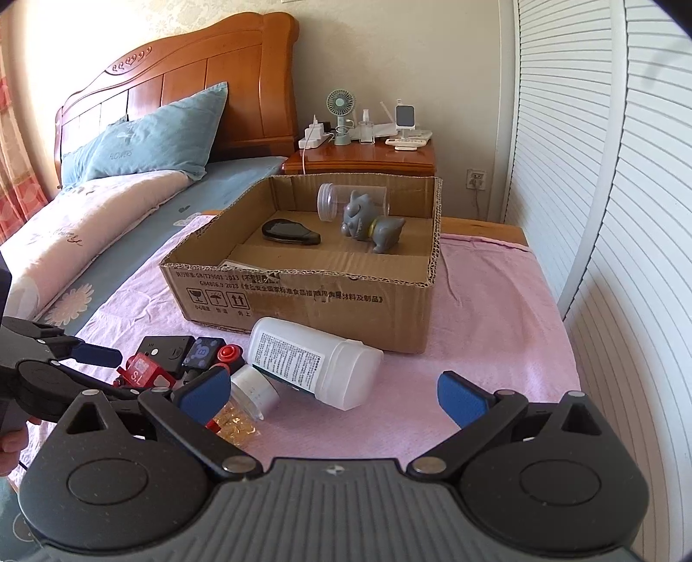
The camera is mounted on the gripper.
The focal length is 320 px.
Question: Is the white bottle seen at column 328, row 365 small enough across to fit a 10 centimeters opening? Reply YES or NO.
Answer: YES

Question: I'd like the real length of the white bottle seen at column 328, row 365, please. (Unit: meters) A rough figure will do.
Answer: 0.09

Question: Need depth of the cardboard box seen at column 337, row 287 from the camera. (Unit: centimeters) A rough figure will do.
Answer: 24

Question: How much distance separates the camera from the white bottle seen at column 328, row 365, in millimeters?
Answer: 197

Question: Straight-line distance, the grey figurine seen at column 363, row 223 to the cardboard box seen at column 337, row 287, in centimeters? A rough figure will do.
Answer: 14

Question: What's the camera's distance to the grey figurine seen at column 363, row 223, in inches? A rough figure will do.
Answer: 14

